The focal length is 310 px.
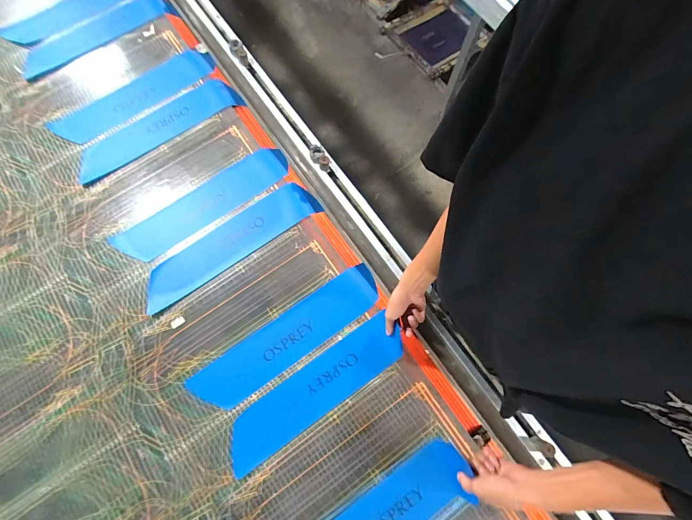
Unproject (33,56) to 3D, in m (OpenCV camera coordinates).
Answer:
(-0.932, -0.607, 0.912)

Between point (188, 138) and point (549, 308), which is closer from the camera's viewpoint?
point (549, 308)

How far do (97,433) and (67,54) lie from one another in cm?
111.0

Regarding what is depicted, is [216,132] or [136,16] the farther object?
[136,16]

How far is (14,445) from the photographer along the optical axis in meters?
0.66

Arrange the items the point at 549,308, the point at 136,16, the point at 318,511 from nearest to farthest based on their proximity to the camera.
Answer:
1. the point at 549,308
2. the point at 318,511
3. the point at 136,16

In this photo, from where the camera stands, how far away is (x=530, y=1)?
19.7cm

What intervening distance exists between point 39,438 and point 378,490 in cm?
72.9

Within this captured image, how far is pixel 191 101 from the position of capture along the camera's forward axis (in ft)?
2.79

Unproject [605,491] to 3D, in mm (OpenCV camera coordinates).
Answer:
(329, 293, 387)

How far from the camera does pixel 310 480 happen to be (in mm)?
621

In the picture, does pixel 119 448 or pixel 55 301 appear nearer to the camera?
pixel 119 448

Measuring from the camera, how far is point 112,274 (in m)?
0.74

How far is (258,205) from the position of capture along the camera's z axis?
76.9 centimetres

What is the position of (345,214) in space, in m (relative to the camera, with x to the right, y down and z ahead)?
(-0.002, -0.113, 0.757)

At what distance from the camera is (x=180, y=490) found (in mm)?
623

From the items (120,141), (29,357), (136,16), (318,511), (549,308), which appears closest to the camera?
(549,308)

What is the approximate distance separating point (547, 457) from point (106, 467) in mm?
882

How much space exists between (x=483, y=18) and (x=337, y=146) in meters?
0.81

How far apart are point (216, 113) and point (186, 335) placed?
1.964 ft

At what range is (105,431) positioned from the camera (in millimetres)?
653

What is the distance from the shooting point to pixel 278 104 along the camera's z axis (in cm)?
82.6

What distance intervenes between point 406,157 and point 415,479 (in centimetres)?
148.7
